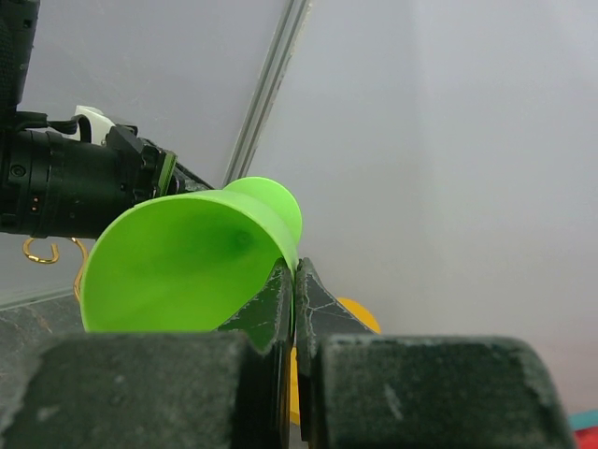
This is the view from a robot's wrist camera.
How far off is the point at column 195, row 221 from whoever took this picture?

6.6 in.

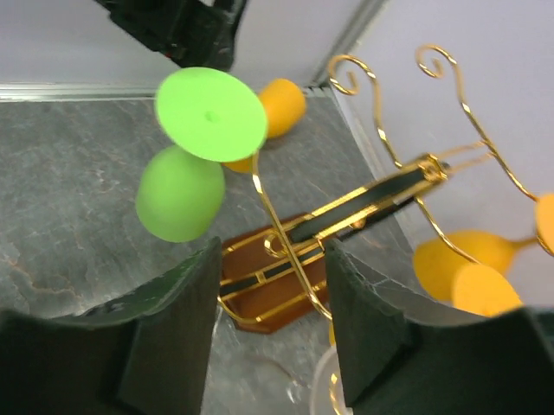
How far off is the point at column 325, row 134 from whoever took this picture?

26.2 in.

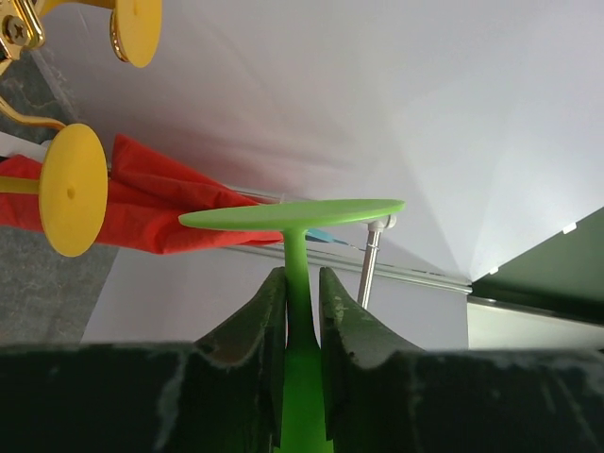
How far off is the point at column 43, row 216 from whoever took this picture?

6.9 in.

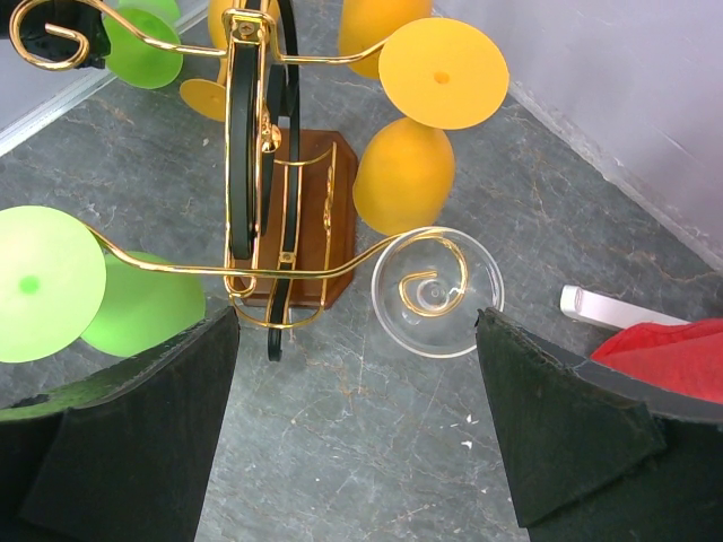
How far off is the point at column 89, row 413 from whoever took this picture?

2.7 in.

